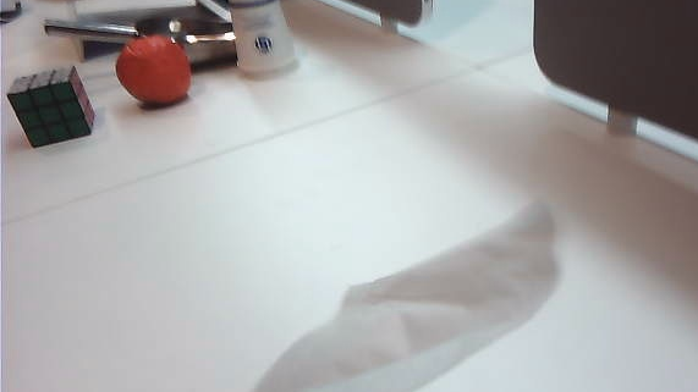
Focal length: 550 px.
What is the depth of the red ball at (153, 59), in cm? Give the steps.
Real size ≈ 7.5 cm
Edge pixels: (153, 34), (153, 105)
Size in the image = 105 − 34 = 71 px
Depth = focal length × real size ÷ size in the image = 550 × 7.5 ÷ 71 = 58.1 cm
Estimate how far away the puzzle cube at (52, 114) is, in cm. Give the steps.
Real size ≈ 7.2 cm
Edge pixels: (42, 72), (60, 142)
Size in the image = √((60 − 42)² + (142 − 72)²) = 72 px
Depth = focal length × real size ÷ size in the image = 550 × 7.2 ÷ 72 = 55.0 cm
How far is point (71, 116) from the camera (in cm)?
56.3
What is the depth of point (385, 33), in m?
0.77
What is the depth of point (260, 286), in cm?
35.5
